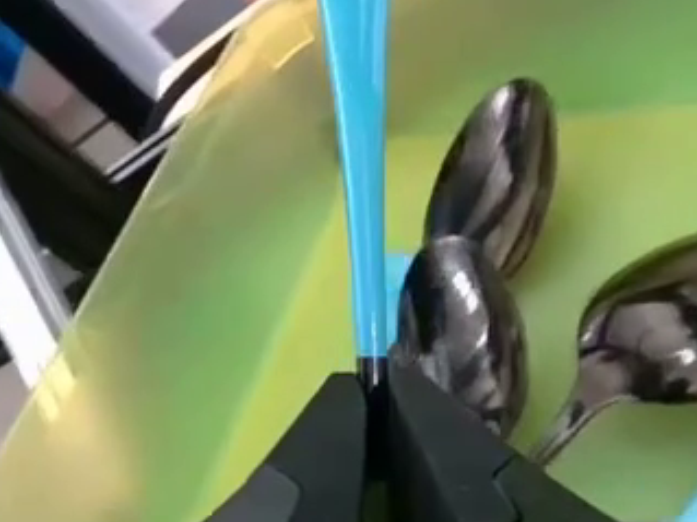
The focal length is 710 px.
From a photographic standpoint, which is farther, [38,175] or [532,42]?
[38,175]

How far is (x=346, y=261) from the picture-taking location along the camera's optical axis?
0.247 metres

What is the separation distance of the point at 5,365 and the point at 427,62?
261 mm

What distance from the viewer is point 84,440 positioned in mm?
195

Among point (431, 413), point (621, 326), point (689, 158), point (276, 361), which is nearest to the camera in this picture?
point (431, 413)

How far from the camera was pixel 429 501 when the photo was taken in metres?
0.075

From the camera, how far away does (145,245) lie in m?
0.211

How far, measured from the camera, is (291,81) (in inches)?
9.90

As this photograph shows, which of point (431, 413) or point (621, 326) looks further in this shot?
point (621, 326)

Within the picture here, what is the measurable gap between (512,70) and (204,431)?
14.7 cm

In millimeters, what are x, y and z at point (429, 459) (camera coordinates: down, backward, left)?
(21, -76, -8)

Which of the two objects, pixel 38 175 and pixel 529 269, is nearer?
pixel 529 269

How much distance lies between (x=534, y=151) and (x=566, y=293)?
3.9 centimetres

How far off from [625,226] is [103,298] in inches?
5.77

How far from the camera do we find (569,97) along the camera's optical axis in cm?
22.2

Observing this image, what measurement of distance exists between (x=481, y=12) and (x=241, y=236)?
102 mm

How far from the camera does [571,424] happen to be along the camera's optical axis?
6.58 inches

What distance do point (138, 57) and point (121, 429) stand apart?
1.055 metres

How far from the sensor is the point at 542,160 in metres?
0.193

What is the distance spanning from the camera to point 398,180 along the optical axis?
0.829 ft

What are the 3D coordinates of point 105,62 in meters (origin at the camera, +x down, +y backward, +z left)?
(-0.312, -1.093, 0.383)

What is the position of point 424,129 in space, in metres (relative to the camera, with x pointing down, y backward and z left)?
(-0.046, -0.255, -0.026)

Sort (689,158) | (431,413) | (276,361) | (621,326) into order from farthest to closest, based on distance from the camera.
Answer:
(276,361)
(689,158)
(621,326)
(431,413)
